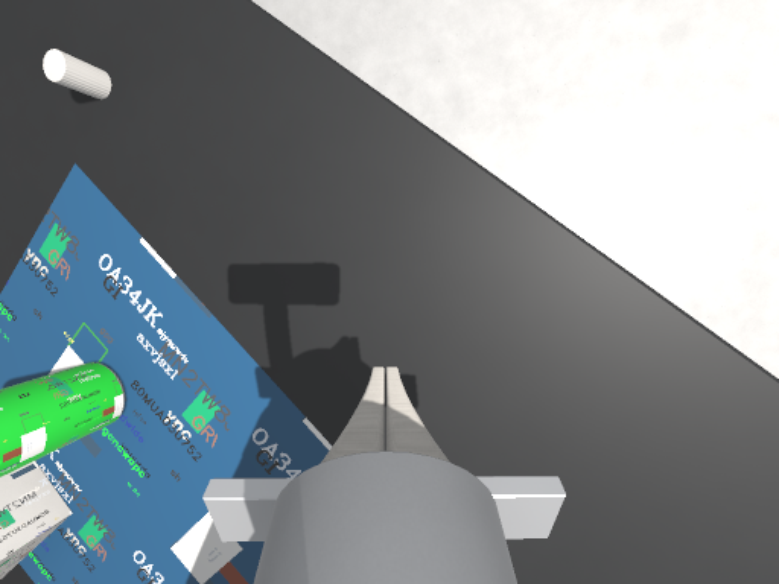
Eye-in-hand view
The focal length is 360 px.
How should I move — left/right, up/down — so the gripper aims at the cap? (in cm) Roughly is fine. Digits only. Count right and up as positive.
(-20, 11)
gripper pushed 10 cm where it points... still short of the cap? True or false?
True.
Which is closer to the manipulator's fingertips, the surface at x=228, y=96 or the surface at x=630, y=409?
surface at x=630, y=409
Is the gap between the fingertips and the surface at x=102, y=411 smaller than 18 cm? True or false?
False.
